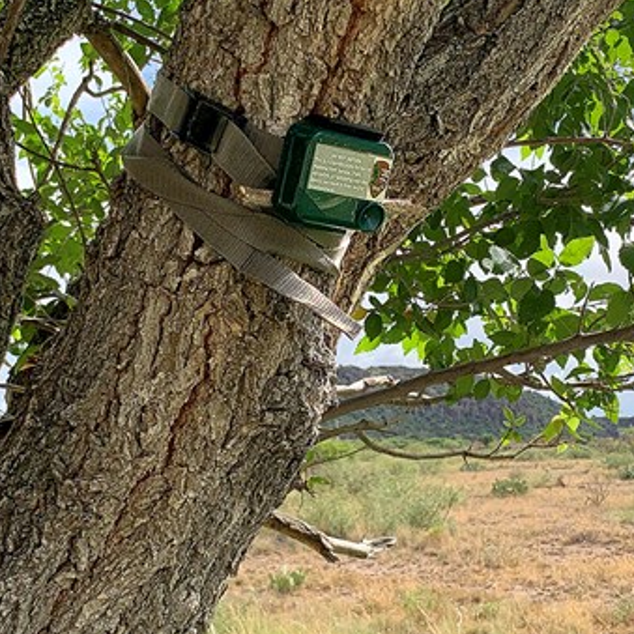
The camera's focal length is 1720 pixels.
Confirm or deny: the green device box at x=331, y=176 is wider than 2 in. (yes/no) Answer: Yes
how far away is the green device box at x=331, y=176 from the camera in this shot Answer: 139.3 cm
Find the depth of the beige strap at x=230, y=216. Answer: 140.0 cm
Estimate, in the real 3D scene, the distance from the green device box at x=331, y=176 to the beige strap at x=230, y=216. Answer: 8.7 cm
